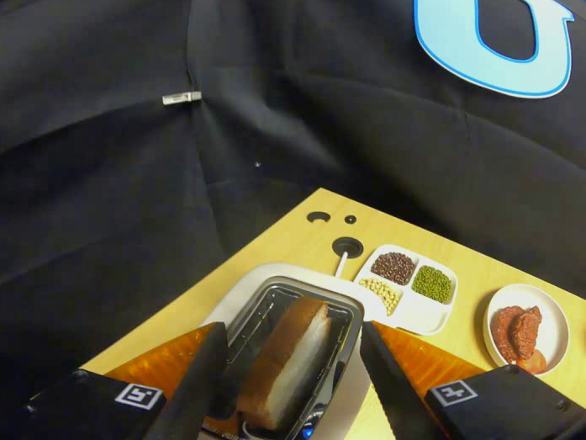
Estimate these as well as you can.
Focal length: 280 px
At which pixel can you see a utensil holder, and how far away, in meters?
No utensil holder visible.
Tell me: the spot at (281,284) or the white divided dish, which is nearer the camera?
The spot at (281,284).
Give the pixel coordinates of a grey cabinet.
No grey cabinet in this image.
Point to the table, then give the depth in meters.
(509,278), 0.39 meters
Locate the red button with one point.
No red button in this image.
